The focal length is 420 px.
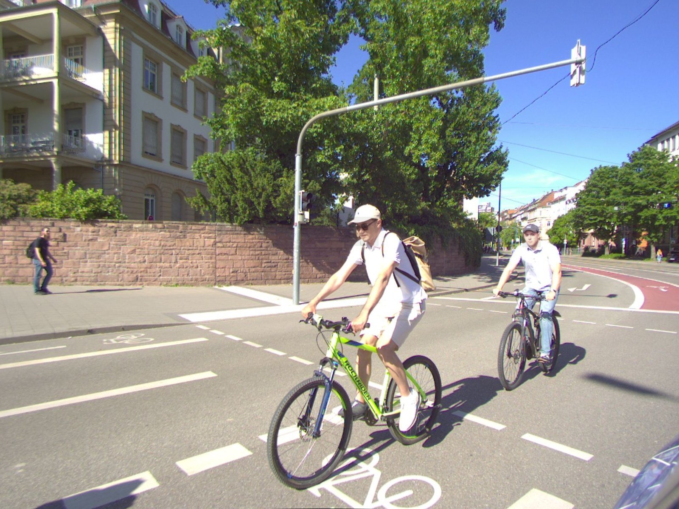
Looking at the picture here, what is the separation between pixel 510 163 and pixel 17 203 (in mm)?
32442

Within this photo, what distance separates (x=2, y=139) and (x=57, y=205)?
65.4ft

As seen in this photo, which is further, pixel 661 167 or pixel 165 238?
pixel 661 167

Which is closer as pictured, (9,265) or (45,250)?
(45,250)

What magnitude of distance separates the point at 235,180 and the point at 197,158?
254 centimetres

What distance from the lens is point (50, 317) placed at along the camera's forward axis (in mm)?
8529

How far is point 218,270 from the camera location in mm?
15761

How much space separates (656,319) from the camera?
9901mm

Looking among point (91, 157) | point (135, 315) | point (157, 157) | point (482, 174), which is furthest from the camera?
point (482, 174)

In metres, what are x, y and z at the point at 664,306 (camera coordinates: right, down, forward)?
(9.20, 1.41, 12.22)

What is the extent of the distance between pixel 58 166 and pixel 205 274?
14604 mm

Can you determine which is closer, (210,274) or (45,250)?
(45,250)

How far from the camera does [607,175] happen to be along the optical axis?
72207 mm

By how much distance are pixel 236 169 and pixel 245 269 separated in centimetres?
365

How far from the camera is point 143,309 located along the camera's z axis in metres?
10.1

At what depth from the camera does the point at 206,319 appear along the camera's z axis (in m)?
9.36

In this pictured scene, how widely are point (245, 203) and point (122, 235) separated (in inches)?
174

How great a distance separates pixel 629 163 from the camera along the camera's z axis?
2414 inches

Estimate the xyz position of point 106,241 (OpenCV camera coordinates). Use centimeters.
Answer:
(-819, -44, 1454)

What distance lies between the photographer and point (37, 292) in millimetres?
11675

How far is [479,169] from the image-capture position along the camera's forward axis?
105 feet

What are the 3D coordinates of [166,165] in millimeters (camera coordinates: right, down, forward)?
(-12705, -6298, 30408)

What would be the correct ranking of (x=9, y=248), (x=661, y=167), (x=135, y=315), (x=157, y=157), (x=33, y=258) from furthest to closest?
(x=661, y=167)
(x=157, y=157)
(x=9, y=248)
(x=33, y=258)
(x=135, y=315)
